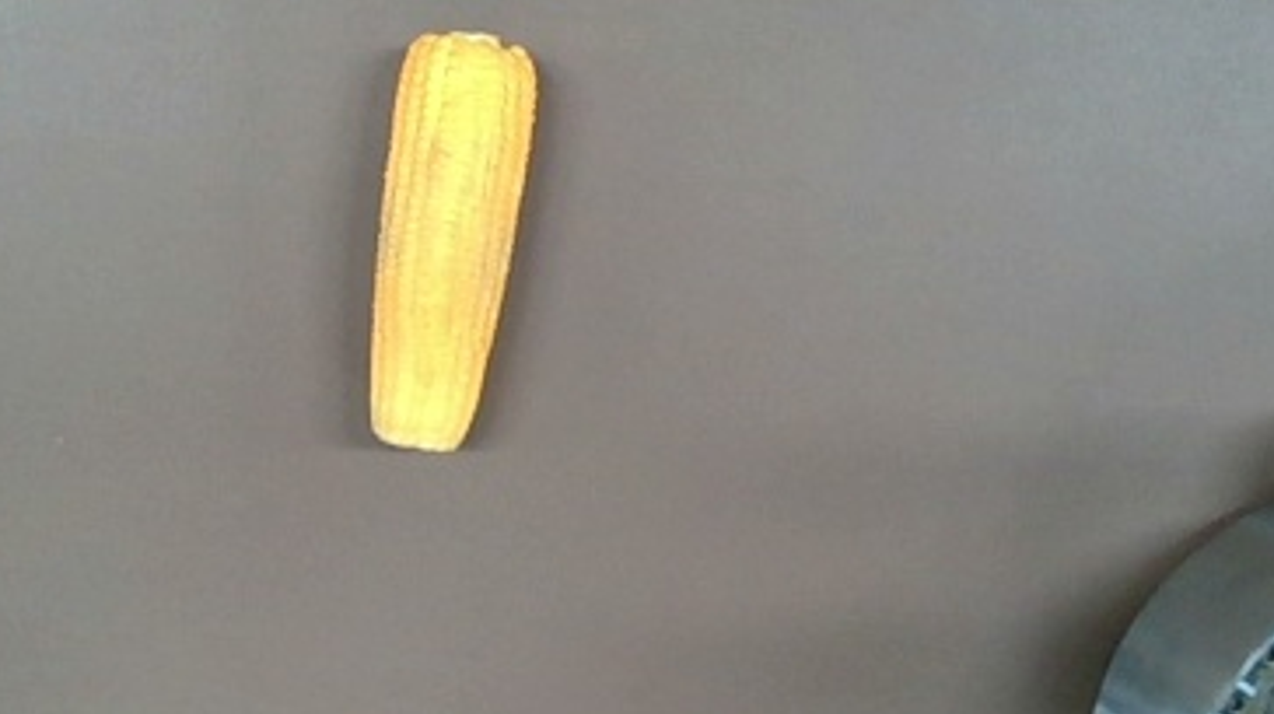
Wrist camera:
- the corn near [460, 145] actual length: 0.151 metres
